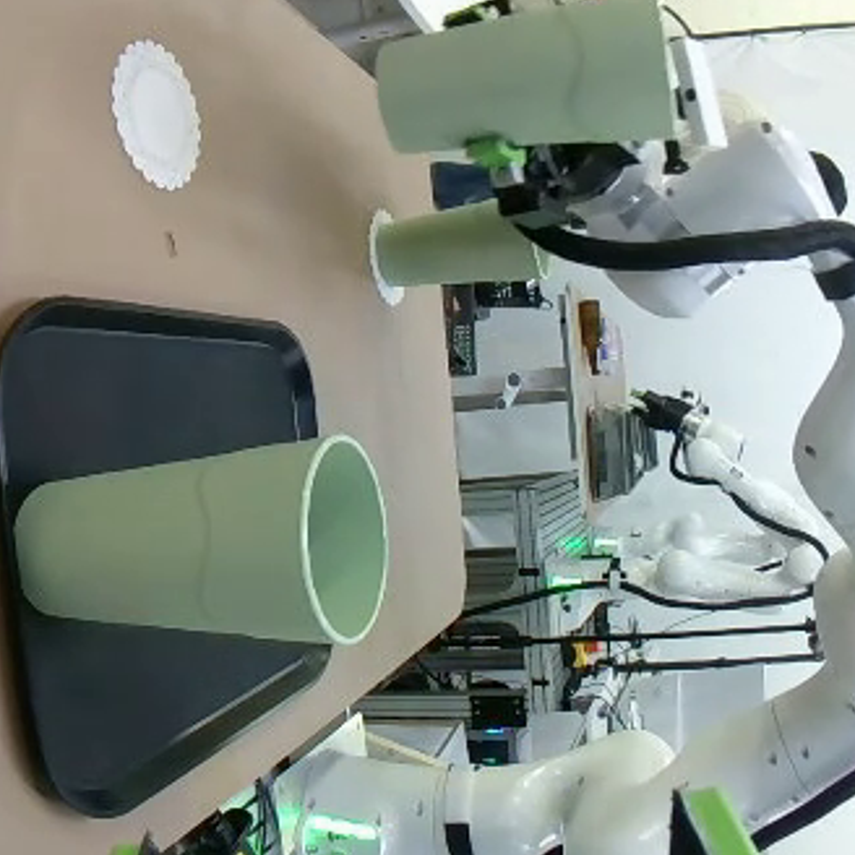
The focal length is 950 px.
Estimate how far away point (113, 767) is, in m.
0.480
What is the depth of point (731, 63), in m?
3.133
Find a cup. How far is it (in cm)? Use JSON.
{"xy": [264, 540], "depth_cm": 35.2}
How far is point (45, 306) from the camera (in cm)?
41.9
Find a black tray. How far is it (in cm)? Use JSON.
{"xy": [108, 387], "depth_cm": 49.5}
